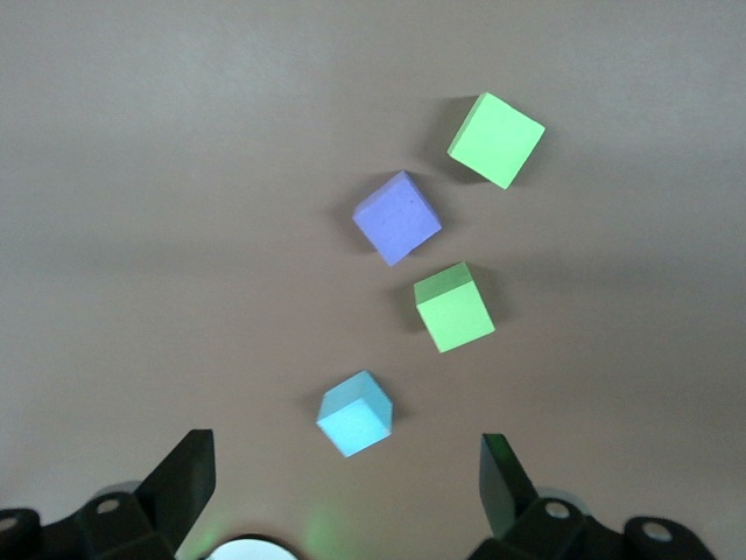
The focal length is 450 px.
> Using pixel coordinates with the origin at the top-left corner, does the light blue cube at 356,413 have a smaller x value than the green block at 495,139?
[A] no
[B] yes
B
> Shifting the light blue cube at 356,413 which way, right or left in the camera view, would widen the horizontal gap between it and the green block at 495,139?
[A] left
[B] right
A
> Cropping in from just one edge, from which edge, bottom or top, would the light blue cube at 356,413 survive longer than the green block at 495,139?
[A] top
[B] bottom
A
